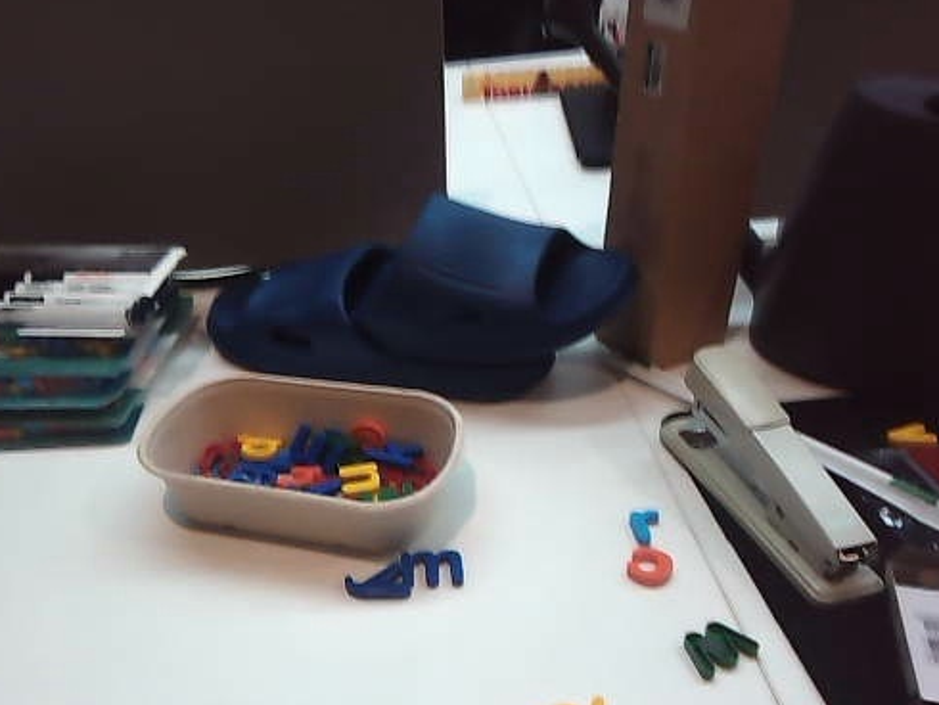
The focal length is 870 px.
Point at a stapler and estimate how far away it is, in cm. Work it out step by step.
Position in the image: (738, 443)
Edge pixels: (687, 384), (867, 594)
Size in pixels = sqrt((867 - 687)**2 + (594 - 384)**2) = 277 px
Real size ~ 15.1 cm
Distance = focal length * real size / size in pixels = 870 * 15.1 / 277 = 47.4 cm
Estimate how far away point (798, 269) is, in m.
0.587
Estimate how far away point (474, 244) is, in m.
0.577
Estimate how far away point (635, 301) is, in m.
0.606
